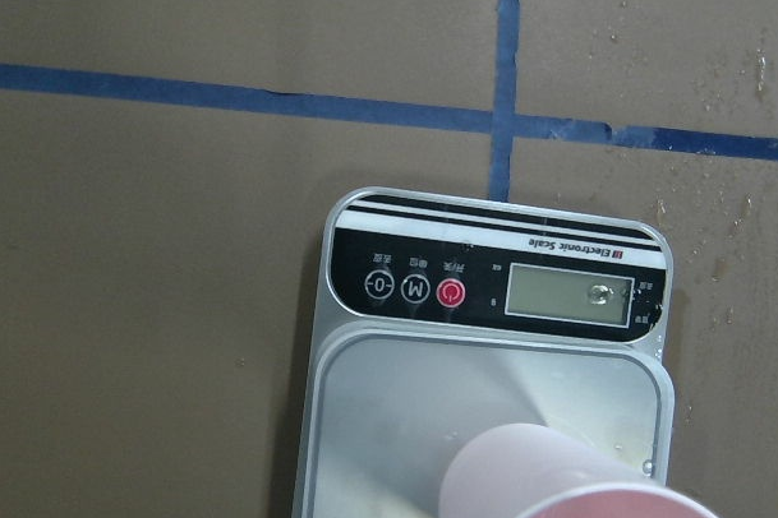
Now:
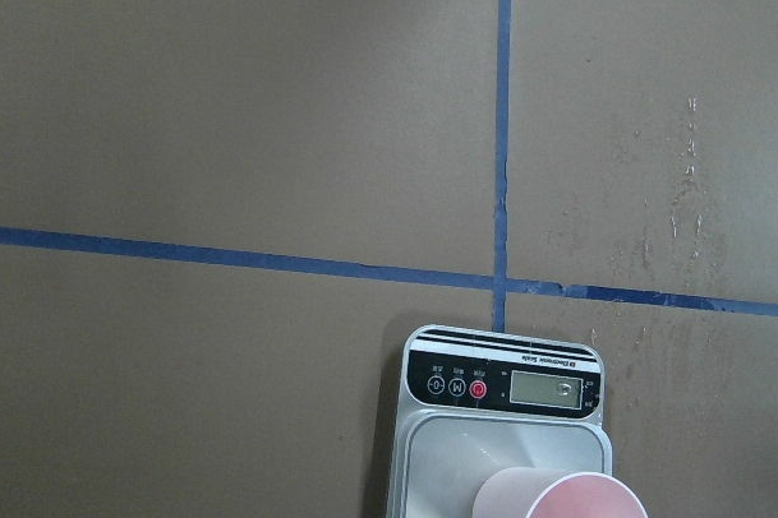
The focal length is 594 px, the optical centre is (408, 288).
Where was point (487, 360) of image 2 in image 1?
[468, 246]
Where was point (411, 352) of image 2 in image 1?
[338, 232]
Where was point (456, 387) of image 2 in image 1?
[414, 288]
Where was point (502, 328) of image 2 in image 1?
[505, 196]
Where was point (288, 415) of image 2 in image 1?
[151, 327]
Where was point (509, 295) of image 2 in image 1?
[518, 142]
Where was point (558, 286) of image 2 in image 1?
[605, 128]
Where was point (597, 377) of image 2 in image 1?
[659, 275]
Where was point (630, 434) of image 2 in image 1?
[712, 367]
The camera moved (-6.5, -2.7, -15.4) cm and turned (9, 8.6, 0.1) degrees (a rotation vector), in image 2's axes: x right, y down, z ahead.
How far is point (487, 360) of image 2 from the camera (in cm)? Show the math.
Match in image 1: (468, 246)
Lens distortion: small
Without the rotation = (468, 246) rotated by (-9, -8.6, -0.1) degrees = (378, 340)
Parallax in x = 378 - 487 = -109 px
Pixels from centre = 378 - 408 = -30 px
Depth = (focal length × move right - pixels from centre × move ahead) / parallax = (594 × (-6.5) - (-30) × (-15.4)) / (-109) = (-3861 - 462) / (-109) = -4323 / (-109) = 39.7 cm
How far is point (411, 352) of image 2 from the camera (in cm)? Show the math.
Match in image 1: (338, 232)
Lens distortion: small
Without the rotation = (338, 232) rotated by (-9, -8.6, -0.1) degrees = (245, 326)
Parallax in x = 245 - 411 = -166 px
Pixels from centre = 245 - 408 = -163 px
Depth = (focal length × move right - pixels from centre × move ahead) / parallax = (594 × (-6.5) - (-163) × (-15.4)) / (-166) = (-3861 - 2510.2) / (-166) = -6371.2 / (-166) = 38.4 cm
